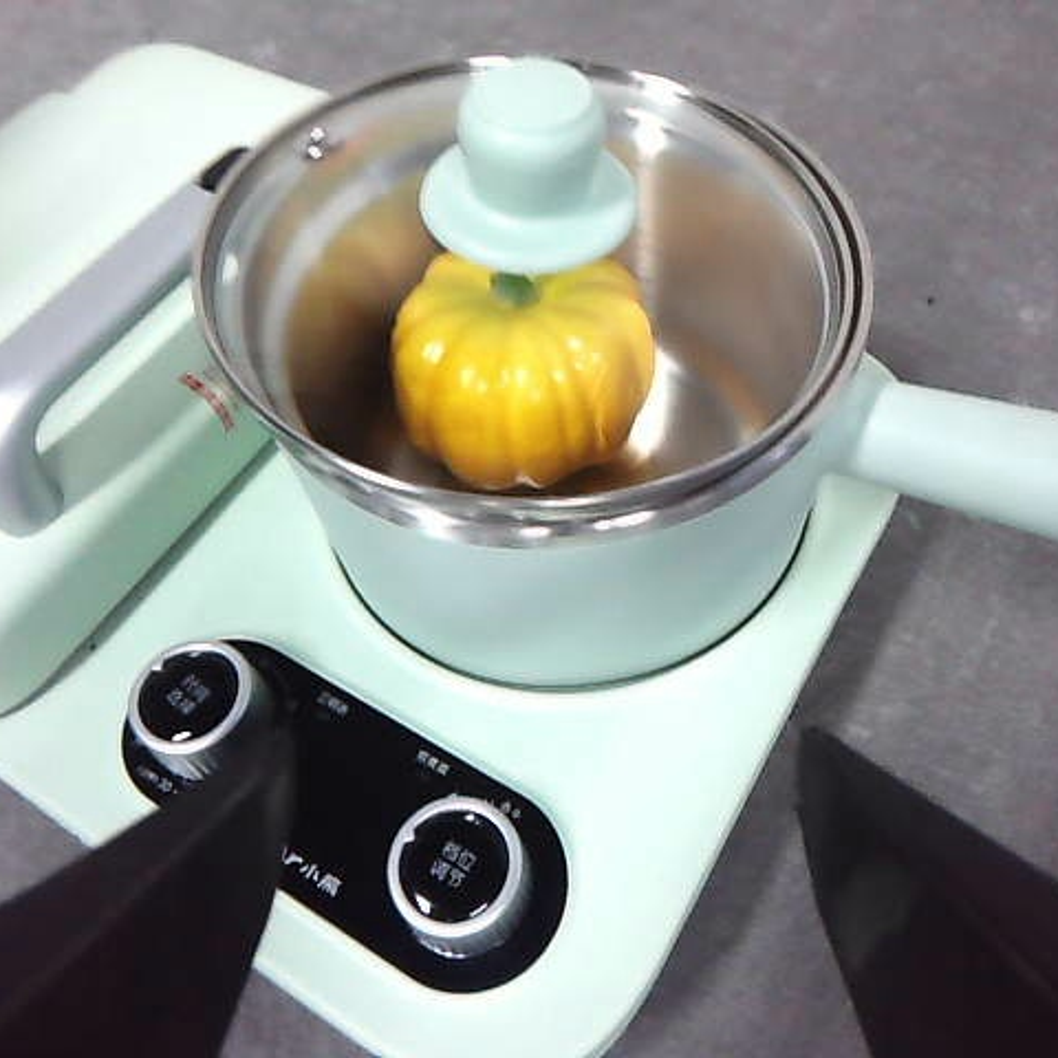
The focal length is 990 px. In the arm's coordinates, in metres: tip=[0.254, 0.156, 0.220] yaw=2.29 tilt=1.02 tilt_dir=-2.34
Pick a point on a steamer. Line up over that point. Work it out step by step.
Steamer: pixel (545, 583)
Going straight down, the gripper lands at: (614, 1006)
Error right in the picture ≈ -0.009 m
Error up in the picture ≈ 0.075 m
Picture right, in the arm's axes = (cos(yaw), sin(yaw)) = (cos(2.29), sin(2.29)) = (-0.659, 0.752)
Picture up, in the arm's axes = (-sin(yaw), cos(yaw)) = (-0.752, -0.659)
Move = error right * picture right + error up * picture up = -0.009 * (-0.659, 0.752) + 0.075 * (-0.752, -0.659) = (-0.050, -0.056) m
Target = tip + move = (0.254, 0.156) + (-0.050, -0.056) = (0.204, 0.100) m
Distance to move = sqrt((-0.050)^2 + (-0.056)^2) = 0.075 m
Lined up before moving (within 0.02 m)? 0.075 >= 0.02, so no
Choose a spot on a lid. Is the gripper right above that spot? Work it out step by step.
Lid: pixel (527, 155)
Going straight down, the gripper lands at: (614, 1006)
Error right in the picture ≈ -0.005 m
Error up in the picture ≈ 0.134 m
Picture right, in the arm's axes = (cos(yaw), sin(yaw)) = (cos(2.29), sin(2.29)) = (-0.659, 0.752)
Picture up, in the arm's axes = (-sin(yaw), cos(yaw)) = (-0.752, -0.659)
Move = error right * picture right + error up * picture up = -0.005 * (-0.659, 0.752) + 0.134 * (-0.752, -0.659) = (-0.097, -0.092) m
Target = tip + move = (0.254, 0.156) + (-0.097, -0.092) = (0.157, 0.064) m
Distance to move = sqrt((-0.097)^2 + (-0.092)^2) = 0.134 m
Lined up (within 0.02 m)? 0.134 >= 0.02, so no
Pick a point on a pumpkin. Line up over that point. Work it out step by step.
Pumpkin: pixel (523, 386)
Going straight down, the gripper lands at: (614, 1006)
Error right in the picture ≈ -0.016 m
Error up in the picture ≈ 0.148 m
Picture right, in the arm's axes = (cos(yaw), sin(yaw)) = (cos(2.29), sin(2.29)) = (-0.659, 0.752)
Picture up, in the arm's axes = (-sin(yaw), cos(yaw)) = (-0.752, -0.659)
Move = error right * picture right + error up * picture up = -0.016 * (-0.659, 0.752) + 0.148 * (-0.752, -0.659) = (-0.101, -0.110) m
Target = tip + move = (0.254, 0.156) + (-0.101, -0.110) = (0.153, 0.046) m
Distance to move = sqrt((-0.101)^2 + (-0.110)^2) = 0.149 m
Lined up before moving (within 0.02 m)? 0.149 >= 0.02, so no
